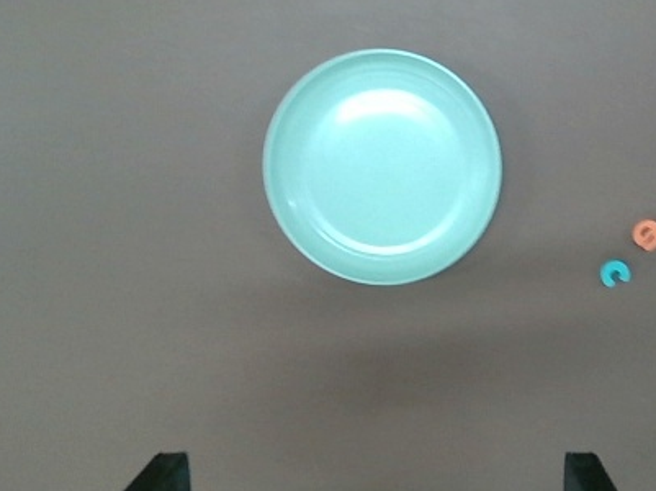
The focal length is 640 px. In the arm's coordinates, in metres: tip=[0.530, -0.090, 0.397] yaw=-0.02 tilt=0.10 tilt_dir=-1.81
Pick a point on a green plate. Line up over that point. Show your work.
Green plate: at (381, 166)
Spot straight below the gripper: (417, 213)
Offset right in the image ≈ -0.029 m
Offset up in the image ≈ 0.041 m
Image right, in the arm's axes = (cos(yaw), sin(yaw)) = (cos(-0.02), sin(-0.02)) = (1.000, -0.020)
Image up, in the arm's axes = (-sin(yaw), cos(yaw)) = (0.020, 1.000)
Move = offset right × image right + offset up × image up = -0.029 × (1.000, -0.020) + 0.041 × (0.020, 1.000) = (-0.028, 0.042) m
Goal = tip + move = (0.530, -0.090) + (-0.028, 0.042) = (0.502, -0.048) m
Length of the move = √((-0.028)² + 0.042²) = 0.050 m
Lined up already (within 0.02 m)? 0.050 ≥ 0.02, so no
